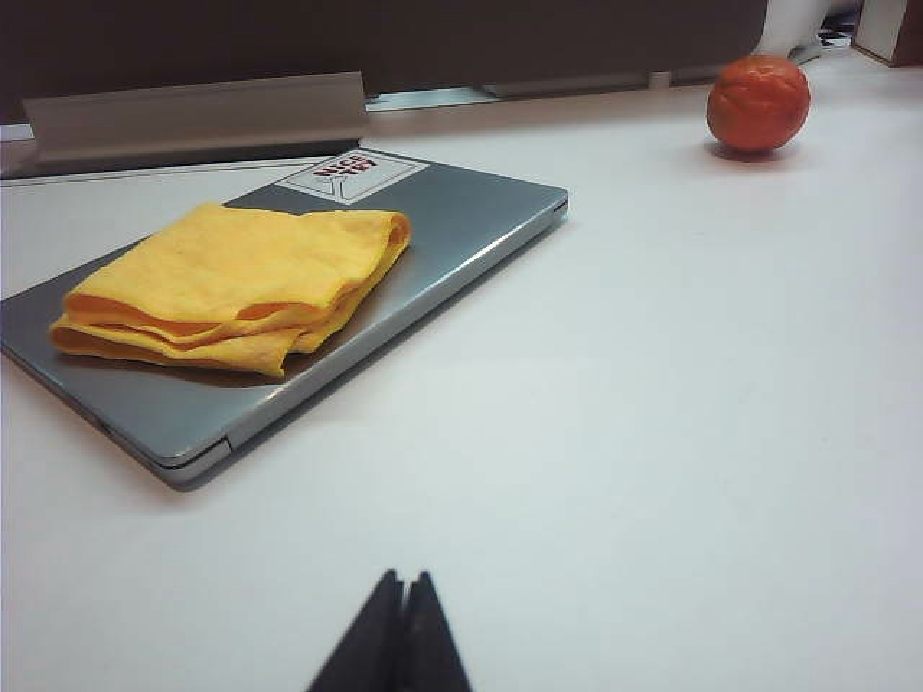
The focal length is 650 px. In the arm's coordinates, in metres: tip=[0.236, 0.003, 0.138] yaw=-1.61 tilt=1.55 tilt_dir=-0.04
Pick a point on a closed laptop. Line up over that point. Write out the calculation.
Closed laptop: at (463, 216)
Where the gripper would land: below the image
Error right in the image ~ -0.009 m
Error up in the image ~ 0.370 m
Image right, in the arm's axes = (cos(yaw), sin(yaw)) = (cos(-1.61), sin(-1.61)) = (-0.039, -0.999)
Image up, in the arm's axes = (-sin(yaw), cos(yaw)) = (0.999, -0.039)
Move = error right * image right + error up * image up = -0.009 * (-0.039, -0.999) + 0.370 * (0.999, -0.039) = (0.370, -0.005) m
Target = tip + move = (0.236, 0.003) + (0.370, -0.005) = (0.606, -0.002) m
Length of the move = sqrt(0.370**2 + (-0.005)**2) = 0.370 m
Already lined up (within 0.02 m)? 0.370 >= 0.02, so no
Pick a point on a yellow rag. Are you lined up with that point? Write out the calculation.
Yellow rag: at (238, 284)
Where the gripper would land: below the image
Error right in the image ~ -0.123 m
Error up in the image ~ 0.246 m
Image right, in the arm's axes = (cos(yaw), sin(yaw)) = (cos(-1.61), sin(-1.61)) = (-0.039, -0.999)
Image up, in the arm's axes = (-sin(yaw), cos(yaw)) = (0.999, -0.039)
Move = error right * image right + error up * image up = -0.123 * (-0.039, -0.999) + 0.246 * (0.999, -0.039) = (0.251, 0.113) m
Target = tip + move = (0.236, 0.003) + (0.251, 0.113) = (0.487, 0.116) m
Length of the move = sqrt(0.251**2 + 0.113**2) = 0.275 m
Lined up (within 0.02 m)? 0.275 >= 0.02, so no
